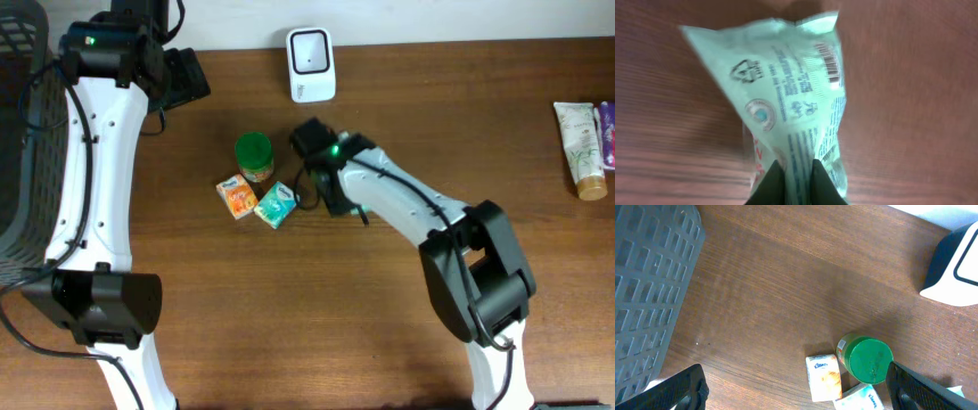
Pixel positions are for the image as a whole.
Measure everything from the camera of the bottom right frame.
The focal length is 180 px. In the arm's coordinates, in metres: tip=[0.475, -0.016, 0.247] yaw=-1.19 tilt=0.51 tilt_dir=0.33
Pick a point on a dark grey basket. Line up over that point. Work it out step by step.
Dark grey basket: at (649, 290)
Going straight down, the gripper lands at: (792, 333)
Offset right in the image ≈ -0.185 m
Offset up in the image ≈ 0.062 m
Image right, in the arm's axes = (cos(yaw), sin(yaw)) = (cos(-1.19), sin(-1.19)) = (0.372, -0.928)
Image up, in the arm's axes = (-sin(yaw), cos(yaw)) = (0.928, 0.372)
Move = offset right × image right + offset up × image up = -0.185 × (0.372, -0.928) + 0.062 × (0.928, 0.372) = (-0.011, 0.195) m
Target = tip + move = (0.475, -0.016) + (-0.011, 0.195) = (0.464, 0.179) m
Length of the move = √((-0.011)² + 0.195²) = 0.195 m
Lined up to begin with (within 0.02 m)? 0.195 ≥ 0.02, so no
